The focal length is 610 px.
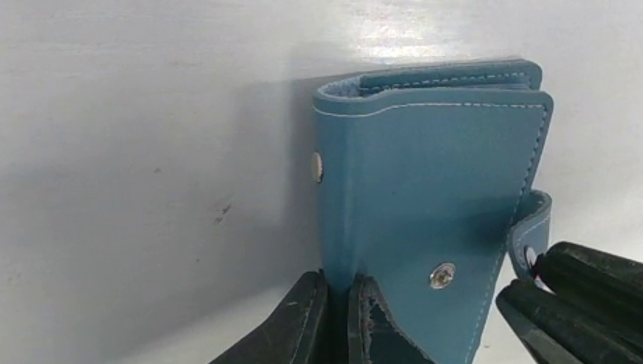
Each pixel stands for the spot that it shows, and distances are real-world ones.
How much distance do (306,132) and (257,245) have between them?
0.101 ft

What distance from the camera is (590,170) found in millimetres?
203

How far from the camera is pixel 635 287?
0.410ft

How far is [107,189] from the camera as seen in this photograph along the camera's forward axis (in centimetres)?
12.8

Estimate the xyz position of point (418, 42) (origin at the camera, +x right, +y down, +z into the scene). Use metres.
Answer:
(0.024, -0.034, 0.149)

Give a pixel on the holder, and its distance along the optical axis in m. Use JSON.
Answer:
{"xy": [426, 192], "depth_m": 0.147}

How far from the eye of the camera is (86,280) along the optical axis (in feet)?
0.441

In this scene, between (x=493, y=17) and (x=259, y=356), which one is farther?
(x=493, y=17)

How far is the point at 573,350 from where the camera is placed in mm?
125

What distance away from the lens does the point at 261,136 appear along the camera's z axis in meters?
0.140

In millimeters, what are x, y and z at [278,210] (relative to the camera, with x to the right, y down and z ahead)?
(-10, 7, 151)

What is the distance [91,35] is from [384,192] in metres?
0.068

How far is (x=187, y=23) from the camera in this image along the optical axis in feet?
0.400

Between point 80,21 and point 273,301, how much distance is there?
0.083 meters

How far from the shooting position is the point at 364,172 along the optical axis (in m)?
0.135

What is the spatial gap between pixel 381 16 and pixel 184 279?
0.077 meters

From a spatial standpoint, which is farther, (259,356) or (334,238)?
(334,238)

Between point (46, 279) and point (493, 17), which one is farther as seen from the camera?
point (493, 17)
